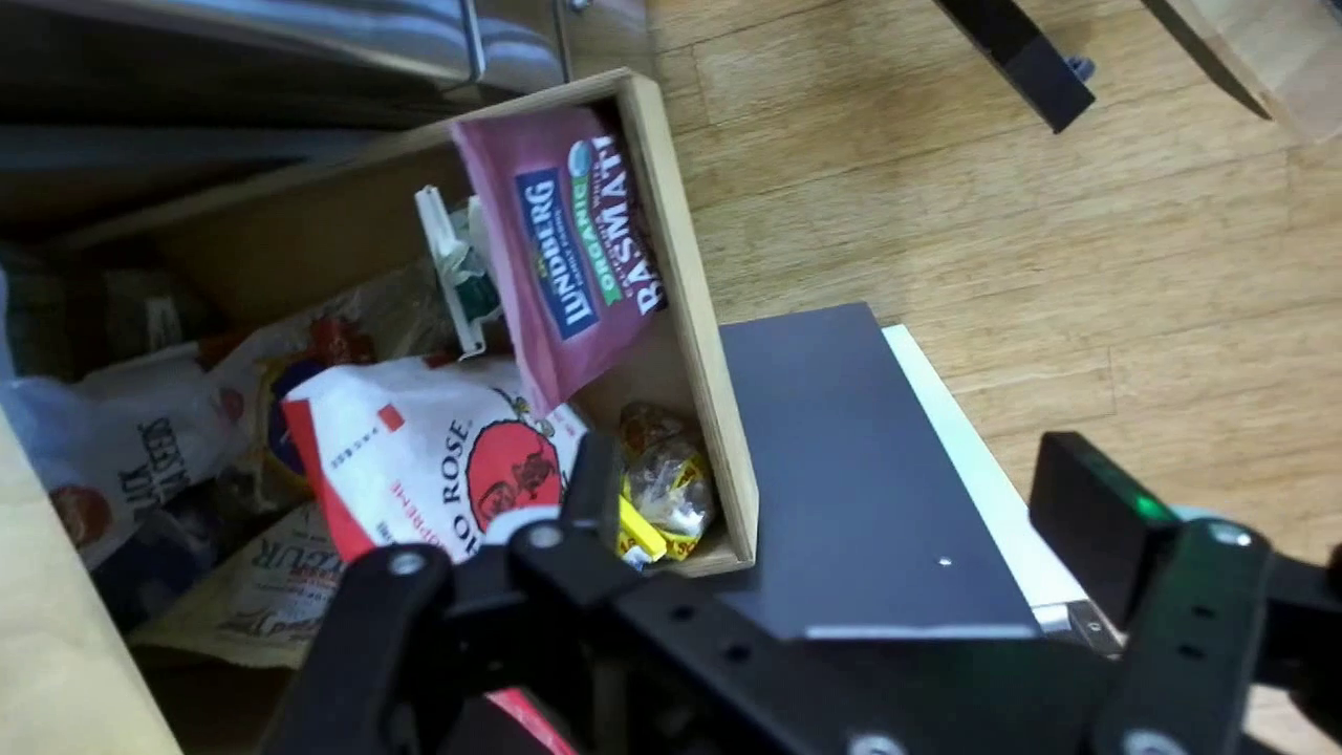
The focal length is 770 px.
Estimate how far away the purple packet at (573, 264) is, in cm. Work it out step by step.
Real span ≈ 14.2 cm
Endpoints: (531, 113), (604, 370)
Span in the image = √((604 - 531)² + (370 - 113)²) = 267 px
Distance = focal length · real span / span in the image = 770 · 14.2 / 267 = 41.0 cm
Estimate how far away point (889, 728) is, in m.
0.072
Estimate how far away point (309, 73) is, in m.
0.382
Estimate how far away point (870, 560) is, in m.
0.541
